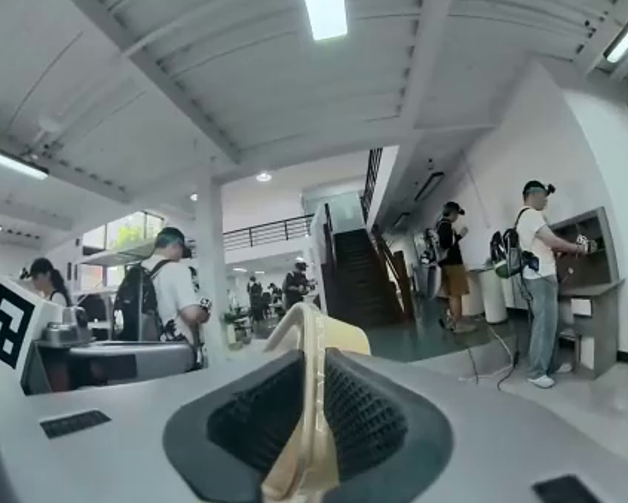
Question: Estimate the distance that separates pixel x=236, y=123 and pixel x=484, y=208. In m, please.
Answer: approx 3.644 m

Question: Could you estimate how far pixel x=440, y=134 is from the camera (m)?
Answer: Somewhere near 2.704 m.

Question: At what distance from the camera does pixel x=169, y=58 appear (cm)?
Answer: 123.5 cm.

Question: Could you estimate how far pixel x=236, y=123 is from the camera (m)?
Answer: It's 2.173 m away.

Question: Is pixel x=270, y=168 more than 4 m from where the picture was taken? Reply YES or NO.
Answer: NO

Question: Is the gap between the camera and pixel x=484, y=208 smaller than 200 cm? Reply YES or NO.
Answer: NO

